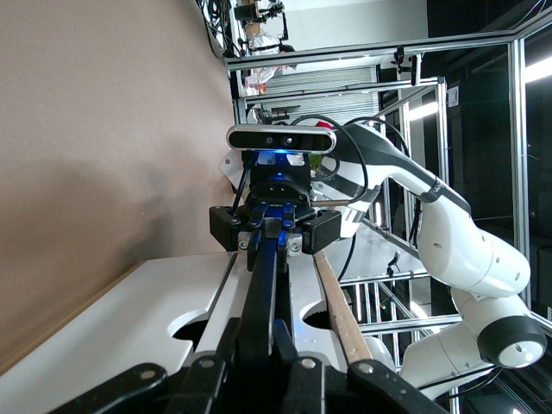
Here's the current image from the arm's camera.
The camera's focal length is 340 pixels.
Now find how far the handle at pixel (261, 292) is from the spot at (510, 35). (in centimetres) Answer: 161.6 cm
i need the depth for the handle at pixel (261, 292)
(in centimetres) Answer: 16.6 cm
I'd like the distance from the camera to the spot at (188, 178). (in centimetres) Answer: 63.9 cm
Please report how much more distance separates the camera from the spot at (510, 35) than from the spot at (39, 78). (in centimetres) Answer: 103.5 cm
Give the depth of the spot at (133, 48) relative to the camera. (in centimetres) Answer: 44.0 cm
